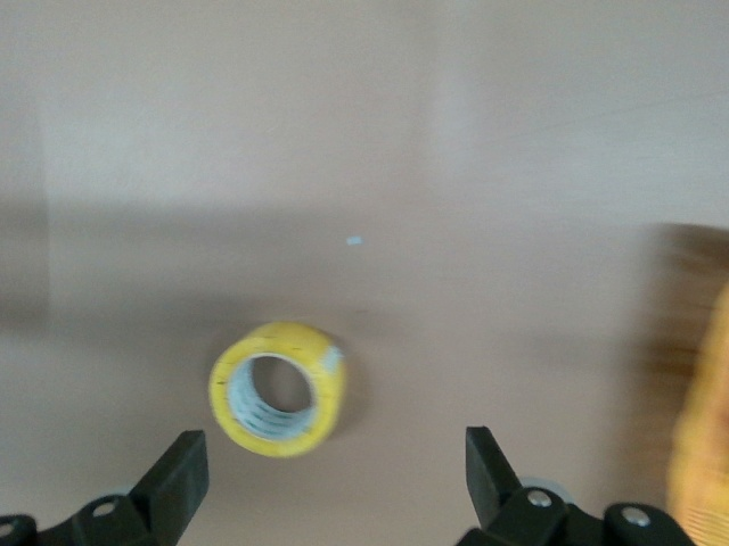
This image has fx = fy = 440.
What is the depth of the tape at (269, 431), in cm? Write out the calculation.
True size ~ 11.6 cm
Edge pixels: (276, 322), (276, 456)
Apparent size = 456 - 322 = 134 px
Distance from the camera = focal length * true size / apparent size = 440 * 11.6 / 134 = 38.1 cm
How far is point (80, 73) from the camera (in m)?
0.400
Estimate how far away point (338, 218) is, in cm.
39.1
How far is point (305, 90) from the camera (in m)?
0.377
